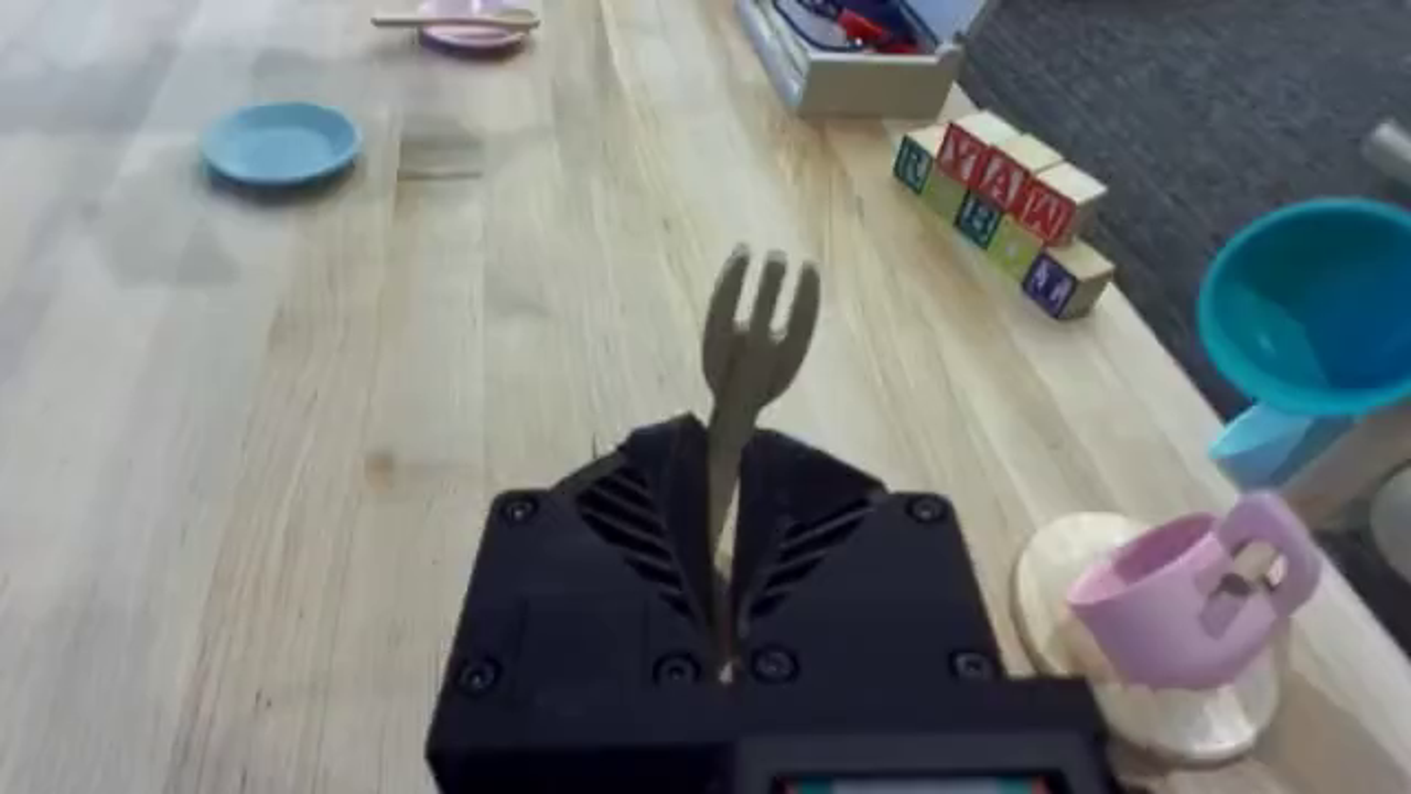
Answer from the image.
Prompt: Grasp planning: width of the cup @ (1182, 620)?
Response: 2.7 inches.

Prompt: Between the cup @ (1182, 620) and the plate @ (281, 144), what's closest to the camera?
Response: The cup.

